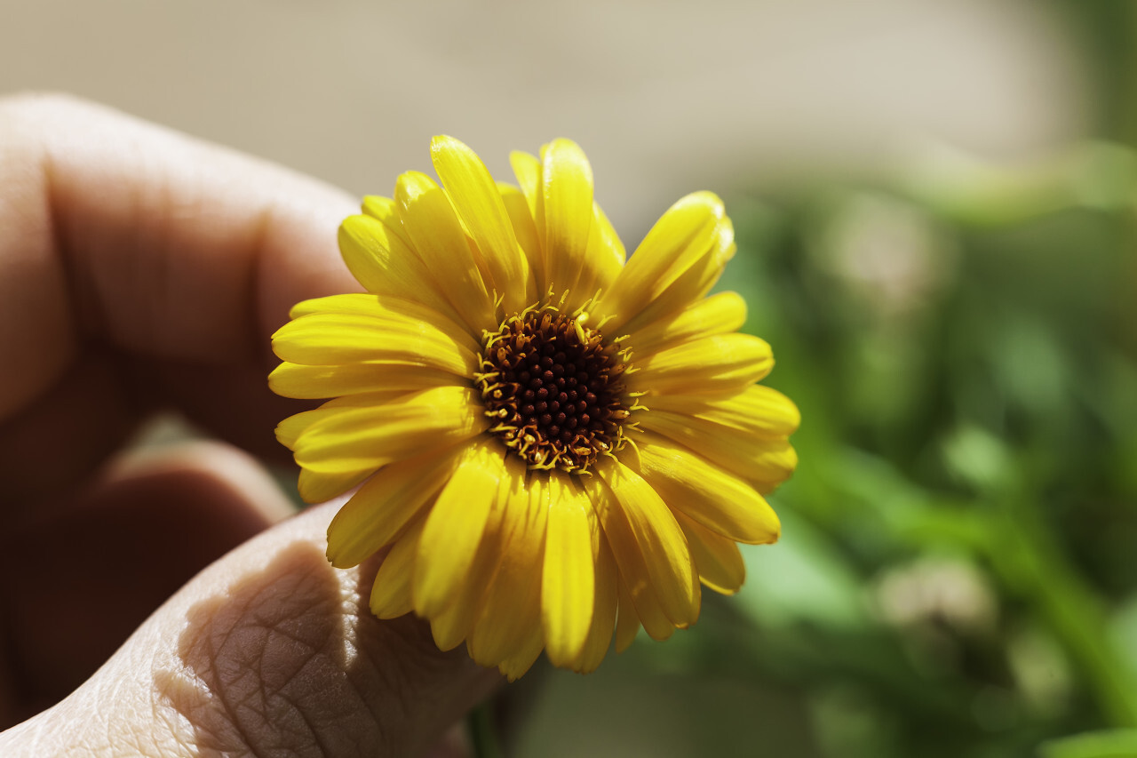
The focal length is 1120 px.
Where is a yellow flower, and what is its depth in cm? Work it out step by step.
Pixel: (533, 410)
Opposite edges: (374, 201), (693, 619)
Span in pixels = √((693 − 374)² + (619 − 201)²) = 526 px
Actual span ≈ 4.7 cm
Distance from the camera = focal length × actual span ÷ span in pixels = 1120 × 4.7 ÷ 526 = 10.0 cm
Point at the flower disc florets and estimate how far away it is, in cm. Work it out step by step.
Pixel: (554, 389)
Opposite edges: (512, 316), (593, 461)
Span in pixels = √((593 − 512)² + (461 − 316)²) = 166 px
Actual span ≈ 1.6 cm
Distance from the camera = focal length × actual span ÷ span in pixels = 1120 × 1.6 ÷ 166 = 10.8 cm
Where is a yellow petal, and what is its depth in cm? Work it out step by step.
Pixel: (514, 571)
Opposite edges: (496, 665), (532, 476)
Span in pixels = √((532 − 496)² + (665 − 476)²) = 192 px
Actual span ≈ 1.6 cm
Distance from the camera = focal length × actual span ÷ span in pixels = 1120 × 1.6 ÷ 192 = 9.3 cm
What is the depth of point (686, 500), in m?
0.102
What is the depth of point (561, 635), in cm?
9.1
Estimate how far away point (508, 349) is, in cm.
10.7
